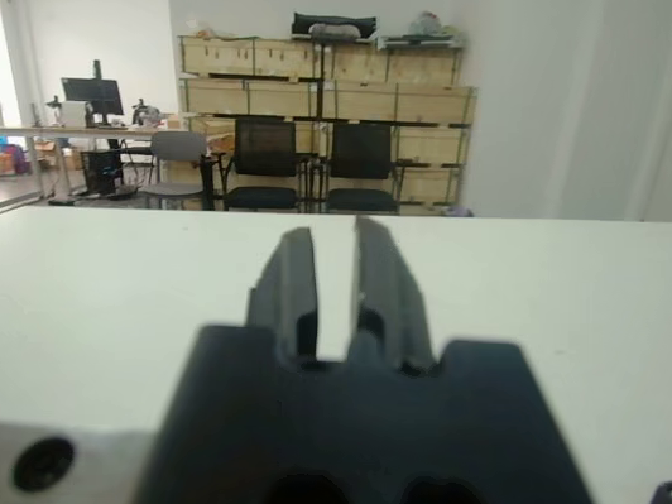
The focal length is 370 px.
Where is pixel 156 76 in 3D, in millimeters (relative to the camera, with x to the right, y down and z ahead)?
(-1731, -1689, 3635)

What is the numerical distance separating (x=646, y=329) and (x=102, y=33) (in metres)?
4.57

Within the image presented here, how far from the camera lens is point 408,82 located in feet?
9.48

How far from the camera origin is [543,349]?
28.5 centimetres

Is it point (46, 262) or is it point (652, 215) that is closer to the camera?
point (46, 262)

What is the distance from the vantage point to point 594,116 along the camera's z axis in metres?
2.41

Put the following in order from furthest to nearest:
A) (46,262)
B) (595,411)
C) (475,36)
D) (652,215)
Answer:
(475,36) → (652,215) → (46,262) → (595,411)

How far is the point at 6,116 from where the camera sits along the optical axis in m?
3.84

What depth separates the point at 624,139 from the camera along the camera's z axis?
7.696 feet

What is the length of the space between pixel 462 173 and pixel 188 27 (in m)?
2.40

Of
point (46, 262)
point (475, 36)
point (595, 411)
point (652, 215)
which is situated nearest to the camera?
point (595, 411)

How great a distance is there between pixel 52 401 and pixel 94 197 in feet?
12.06

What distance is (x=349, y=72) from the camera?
9.429ft

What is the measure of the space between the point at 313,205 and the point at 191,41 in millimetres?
1460

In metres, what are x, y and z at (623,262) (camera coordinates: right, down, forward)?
(0.376, 0.013, 0.486)

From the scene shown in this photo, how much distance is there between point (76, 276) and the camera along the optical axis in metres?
0.39

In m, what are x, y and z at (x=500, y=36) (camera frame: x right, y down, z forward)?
(1.159, -1.520, 2.668)

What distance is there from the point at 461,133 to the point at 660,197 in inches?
51.86

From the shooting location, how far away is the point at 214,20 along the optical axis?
9.466 ft

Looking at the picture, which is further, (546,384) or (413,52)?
(413,52)

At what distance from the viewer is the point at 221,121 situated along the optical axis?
9.253 ft

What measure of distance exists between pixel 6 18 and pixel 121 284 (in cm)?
483.9

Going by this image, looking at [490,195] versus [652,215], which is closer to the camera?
[652,215]
